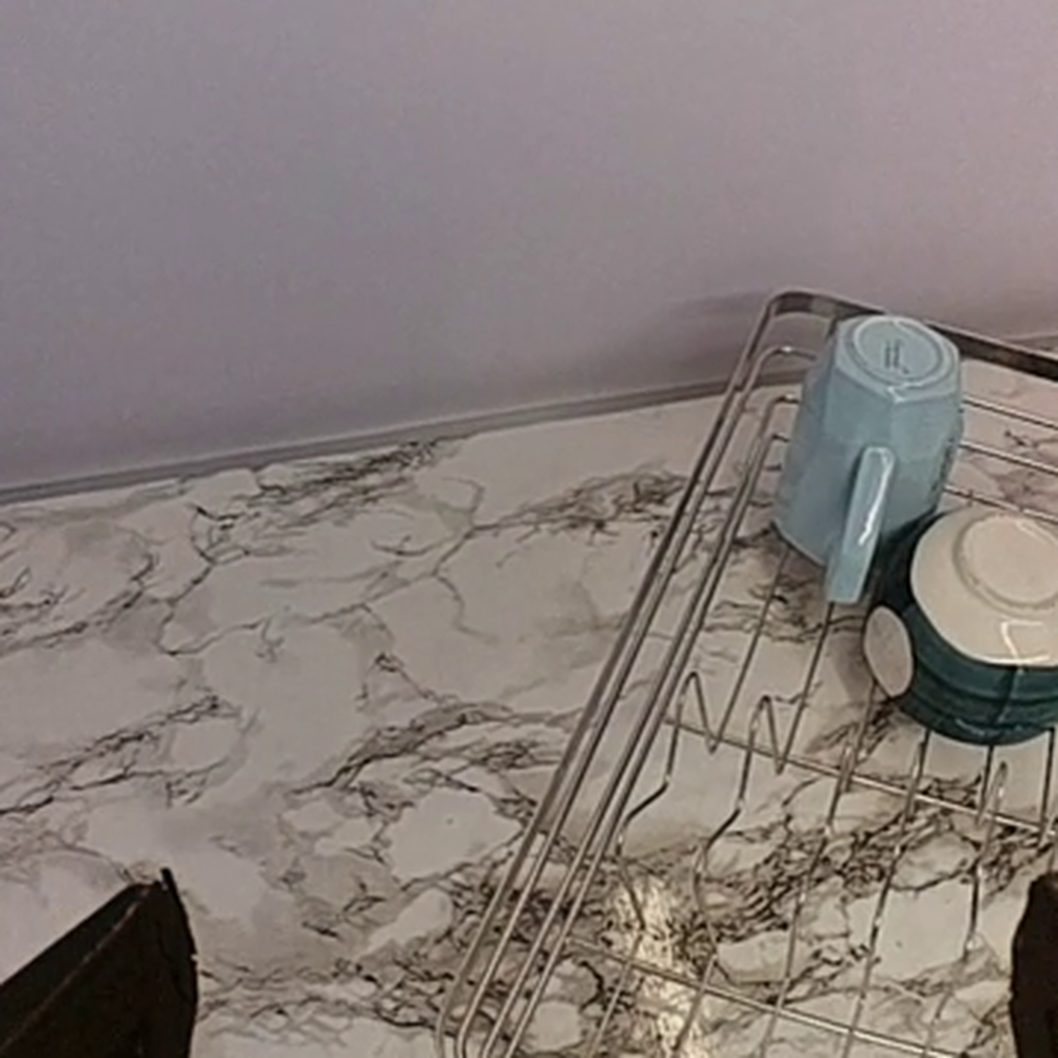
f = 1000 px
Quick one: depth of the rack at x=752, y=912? 37.9cm
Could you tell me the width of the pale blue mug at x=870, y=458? 7.3cm
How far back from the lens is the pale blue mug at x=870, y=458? 42.1cm
